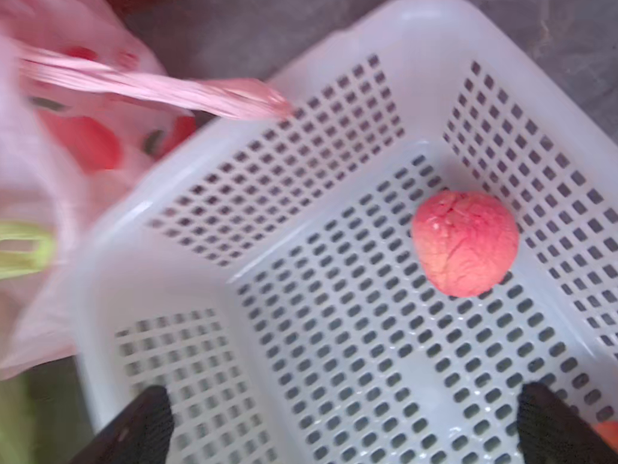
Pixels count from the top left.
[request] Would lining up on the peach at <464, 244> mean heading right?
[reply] Yes
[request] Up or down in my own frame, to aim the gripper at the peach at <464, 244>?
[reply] In the end effector's frame, pointing straight at the peach at <464, 244> requires the gripper to move down.
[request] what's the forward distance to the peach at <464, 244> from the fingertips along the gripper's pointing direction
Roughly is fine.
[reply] The gripper's remaining advance to be level with the peach at <464, 244> is 120 millimetres.
